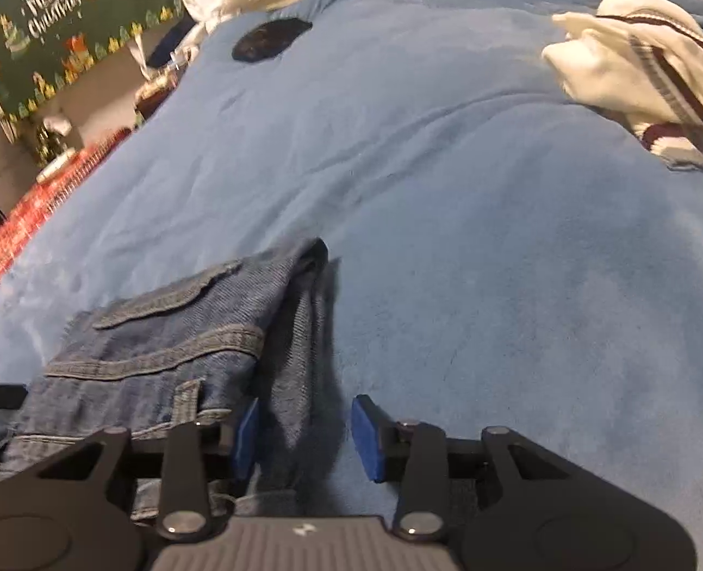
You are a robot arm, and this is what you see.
Of point (480, 467) and point (170, 542), the camera is farther from point (480, 467).
Comparing point (11, 546) and point (508, 454), the more distant object is point (508, 454).
The range from the camera to point (472, 462) is 8.2 cm.
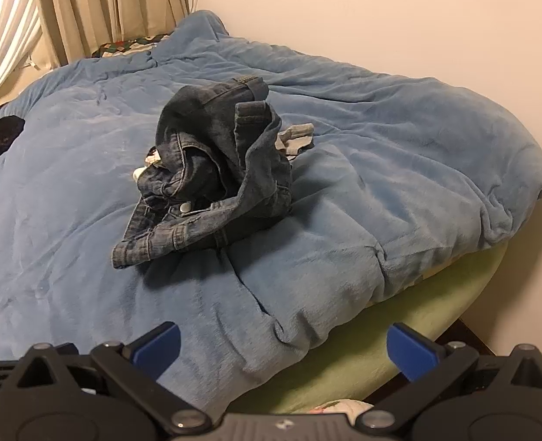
Of point (118, 60) and point (251, 127), the camera is farther from point (118, 60).
Comparing point (369, 13) and point (527, 313), the more distant object is point (369, 13).
The range from the camera to point (148, 286) is 37.2 cm.
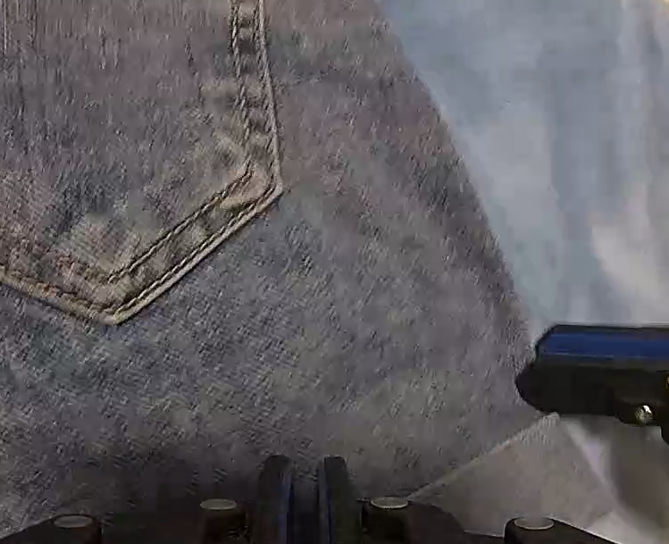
Of point (47, 104) and point (660, 281), the camera is farther from point (660, 281).
The range from the camera to point (152, 409) is 14.4 cm.
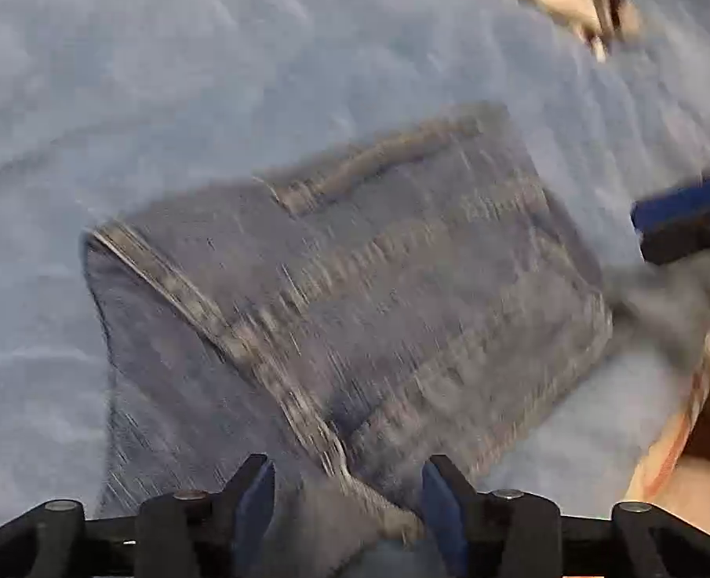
Of point (589, 49) and point (10, 298), the camera is farther from point (589, 49).
The range from the camera to point (532, 512) is 9.1 cm.
